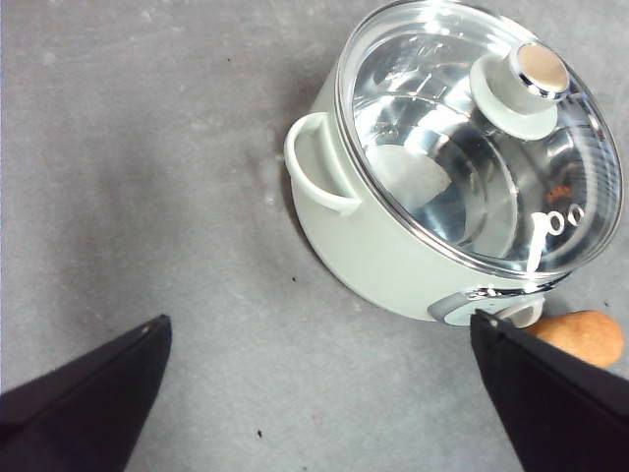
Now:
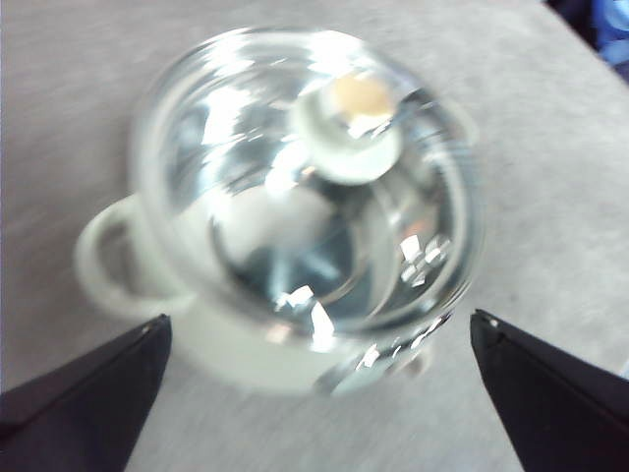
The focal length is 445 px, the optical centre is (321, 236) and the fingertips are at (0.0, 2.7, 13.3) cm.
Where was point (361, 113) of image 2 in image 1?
[536, 79]
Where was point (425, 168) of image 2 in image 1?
[557, 154]
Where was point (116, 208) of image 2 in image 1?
[313, 117]
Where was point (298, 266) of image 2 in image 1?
[420, 215]
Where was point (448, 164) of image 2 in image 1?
[585, 155]
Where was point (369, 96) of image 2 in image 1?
[549, 66]
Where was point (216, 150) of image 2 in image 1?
[381, 99]
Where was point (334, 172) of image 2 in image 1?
[499, 125]
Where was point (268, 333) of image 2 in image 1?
[419, 238]
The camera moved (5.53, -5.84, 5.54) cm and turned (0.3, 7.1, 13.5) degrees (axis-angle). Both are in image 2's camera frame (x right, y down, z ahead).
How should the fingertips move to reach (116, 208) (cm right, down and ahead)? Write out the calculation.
Same point in image 1: (313, 117)
Lens distortion: small
Without the rotation = (313, 117) rotated by (-0.3, -7.1, -13.5) degrees = (230, 130)
Disparity in x = 230 - 116 = 114 px
Pixels from centre = 230 - 321 = -91 px
Depth = (focal length * move right - pixels from centre * move ahead) / disparity = (445 * 5.53 - (-91) * 5.54) / 114 = (2460.85 - (-504.14)) / 114 = 2964.99 / 114 = 26.0 cm
Right of the camera = (x - centre x) * depth / focal length = (116 - 321) * 26.0 / 445 = -12.0 cm
Down from the camera = (y - centre y) * depth / focal length = (208 - 236) * 26.0 / 445 = -1.6 cm
From the fingertips = (right, down, depth) - fingertips = (-12.0, -1.6, 26.0) - (0.0, 2.7, 13.3) = (-12.0, -4.3, 12.7) cm
Is that point where the fingertips would close? no
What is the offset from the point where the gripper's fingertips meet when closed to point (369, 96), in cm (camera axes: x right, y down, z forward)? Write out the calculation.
Same point in image 1: (549, 66)
Lens distortion: small
Without the rotation = (549, 66) rotated by (-0.3, -7.1, -13.5) degrees = (441, 37)
Disparity in x = 441 - 369 = 72 px
Pixels from centre = 441 - 321 = 120 px
Depth = (focal length * move right - pixels from centre * move ahead) / disparity = (445 * 5.53 - 120 * 5.54) / 72 = (2460.85 - 664.8) / 72 = 1796.05 / 72 = 24.9 cm
Right of the camera = (x - centre x) * depth / focal length = (369 - 321) * 24.9 / 445 = 2.7 cm
Down from the camera = (y - centre y) * depth / focal length = (96 - 236) * 24.9 / 445 = -7.8 cm
From the fingertips = (right, down, depth) - fingertips = (2.7, -7.8, 24.9) - (0.0, 2.7, 13.3) = (2.7, -10.5, 11.6) cm
Is that point where the fingertips would close? no
